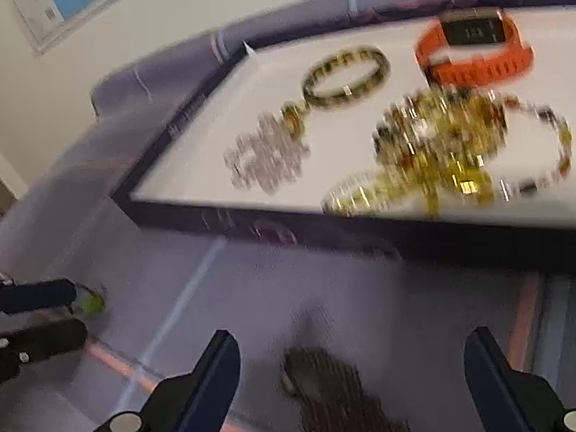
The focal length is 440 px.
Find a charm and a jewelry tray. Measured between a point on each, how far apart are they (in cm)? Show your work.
Charm: pixel (266, 157), depth: about 26.6 cm
Jewelry tray: pixel (561, 233), depth: about 12.6 cm
Difference in the image plane: about 12.7 cm
Depth difference = 26.6 - 12.6 = 14.0 cm
Distance = sqrt(difference in the image plane^2 + depth difference^2) = sqrt(12.7^2 + 14.0^2) = 18.9 cm
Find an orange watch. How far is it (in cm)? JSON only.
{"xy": [482, 25], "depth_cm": 24.5}
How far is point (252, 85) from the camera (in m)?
0.349
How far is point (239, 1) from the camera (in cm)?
41.2
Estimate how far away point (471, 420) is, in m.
0.123
